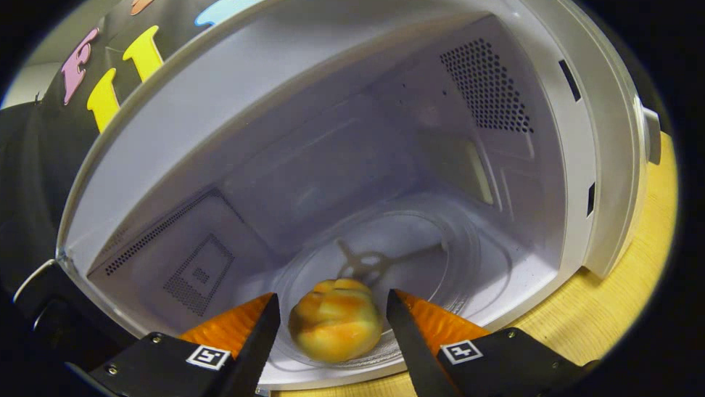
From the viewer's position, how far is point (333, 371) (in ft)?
0.406

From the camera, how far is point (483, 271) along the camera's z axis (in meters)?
0.143

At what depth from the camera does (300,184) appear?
27.2cm

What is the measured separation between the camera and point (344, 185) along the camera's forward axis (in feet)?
0.915

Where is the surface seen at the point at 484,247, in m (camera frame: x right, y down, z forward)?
(0.103, 0.042, 0.160)

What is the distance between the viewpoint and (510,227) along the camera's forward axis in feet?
0.497

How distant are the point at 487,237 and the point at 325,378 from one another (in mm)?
173

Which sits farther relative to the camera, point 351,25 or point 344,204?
point 344,204

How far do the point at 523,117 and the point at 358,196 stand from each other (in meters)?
0.216

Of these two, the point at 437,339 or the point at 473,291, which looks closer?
the point at 437,339

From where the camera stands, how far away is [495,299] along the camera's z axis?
0.396 ft

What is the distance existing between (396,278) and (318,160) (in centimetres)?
16.6

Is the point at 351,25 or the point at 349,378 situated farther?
the point at 349,378

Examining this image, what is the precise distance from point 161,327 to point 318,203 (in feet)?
0.742

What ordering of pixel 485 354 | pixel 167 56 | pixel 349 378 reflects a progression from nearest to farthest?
pixel 485 354 < pixel 349 378 < pixel 167 56

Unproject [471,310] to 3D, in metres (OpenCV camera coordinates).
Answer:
(0.079, 0.082, 0.124)

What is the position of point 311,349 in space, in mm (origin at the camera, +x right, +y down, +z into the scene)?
(-21, 100, 109)

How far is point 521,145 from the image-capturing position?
0.341 feet

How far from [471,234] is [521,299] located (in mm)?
78

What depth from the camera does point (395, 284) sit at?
6.80 inches

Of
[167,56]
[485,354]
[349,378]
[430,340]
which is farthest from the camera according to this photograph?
[167,56]

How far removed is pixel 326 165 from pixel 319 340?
0.208 m

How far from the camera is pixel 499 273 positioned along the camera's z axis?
0.440ft
